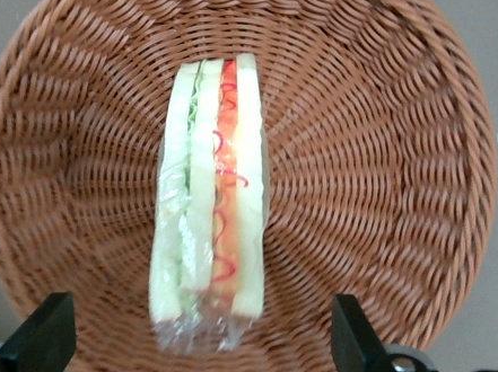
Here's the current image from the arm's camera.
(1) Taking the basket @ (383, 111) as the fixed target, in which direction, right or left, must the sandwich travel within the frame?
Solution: Right.
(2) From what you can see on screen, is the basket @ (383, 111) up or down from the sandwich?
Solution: Up.
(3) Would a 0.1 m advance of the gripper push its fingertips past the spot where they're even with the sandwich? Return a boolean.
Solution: True
